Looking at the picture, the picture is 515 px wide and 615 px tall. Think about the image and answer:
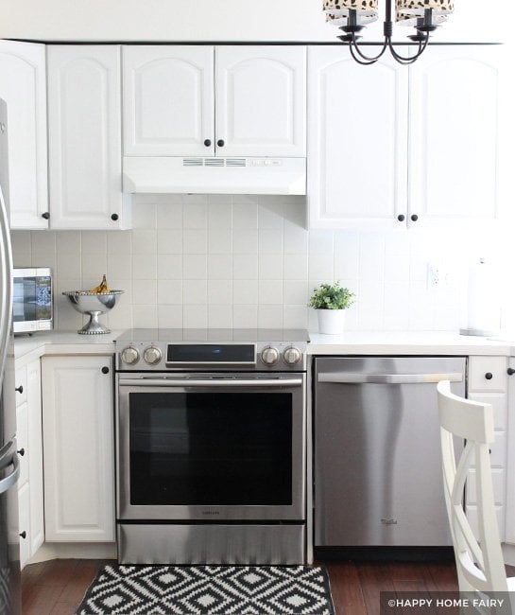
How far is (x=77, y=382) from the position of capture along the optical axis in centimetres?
347

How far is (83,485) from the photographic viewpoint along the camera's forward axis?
3502 mm

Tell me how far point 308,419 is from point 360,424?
23cm

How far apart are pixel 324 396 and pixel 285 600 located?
2.77 feet

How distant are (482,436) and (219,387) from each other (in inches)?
73.1

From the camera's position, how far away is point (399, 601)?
315 cm

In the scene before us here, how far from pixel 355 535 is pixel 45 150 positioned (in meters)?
2.20

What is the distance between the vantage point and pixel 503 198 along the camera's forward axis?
3.63 meters

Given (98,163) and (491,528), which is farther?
(98,163)

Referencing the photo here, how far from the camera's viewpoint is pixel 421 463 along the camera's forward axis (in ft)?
11.3

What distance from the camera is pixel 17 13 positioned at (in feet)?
11.6

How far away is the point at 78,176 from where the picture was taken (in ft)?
11.9

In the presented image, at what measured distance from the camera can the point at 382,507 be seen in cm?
347

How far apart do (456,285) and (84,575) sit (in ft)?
7.29

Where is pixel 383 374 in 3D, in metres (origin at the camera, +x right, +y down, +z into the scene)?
(0.54, 0.29, 3.42)

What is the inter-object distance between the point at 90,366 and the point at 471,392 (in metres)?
1.66

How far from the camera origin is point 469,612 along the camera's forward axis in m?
1.91

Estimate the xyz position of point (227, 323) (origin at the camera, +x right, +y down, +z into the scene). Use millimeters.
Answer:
(-152, 78, 4008)

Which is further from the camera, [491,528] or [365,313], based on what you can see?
[365,313]

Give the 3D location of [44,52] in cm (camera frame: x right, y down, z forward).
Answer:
(-96, -115, 360)
